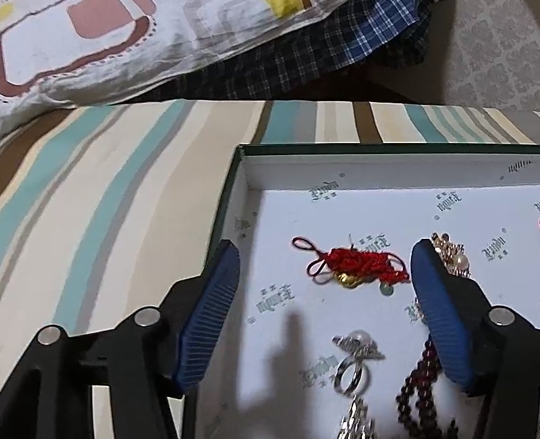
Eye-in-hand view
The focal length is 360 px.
how far between pixel column 272, row 220 and pixel column 281, row 22
Report lengths in cm. Answer in a sentence.
I get 40.6 cm.
how far between pixel column 344, row 382 and pixel column 269, row 297
Report lengths in cm. Answer in a sentence.
I get 5.6 cm.
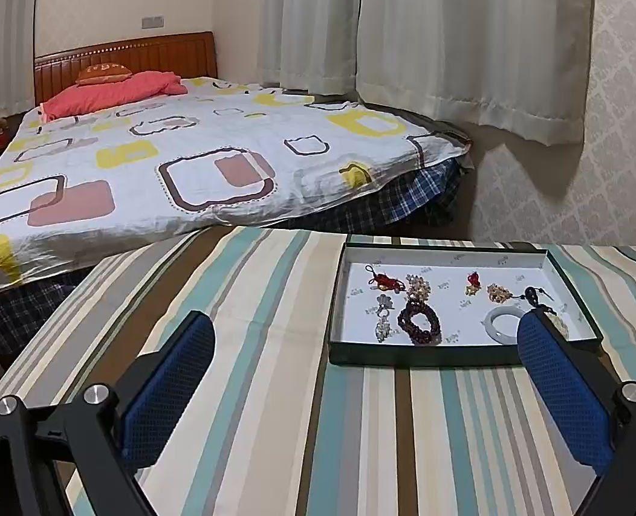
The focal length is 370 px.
how far between pixel column 327, row 284 and pixel column 450, row 235
Report lengths in cm. Answer in a sentence.
I get 94.1 cm.
how far between pixel column 507, row 458 and pixel column 491, row 153
Report lengths in cm. Answer in a sentence.
I get 102.1 cm.
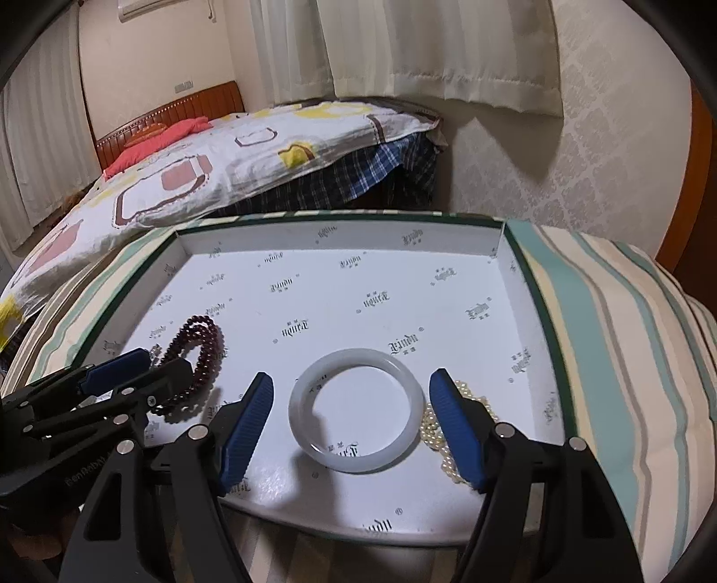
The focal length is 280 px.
how far between pixel column 290, row 440 and pixel column 161, row 171
Report lengths in cm. Answer in a sentence.
I get 74.3 cm.
how far between pixel column 345, row 116 and pixel column 339, row 338
Report lengths in cm. Answer in a sentence.
I get 73.9 cm.
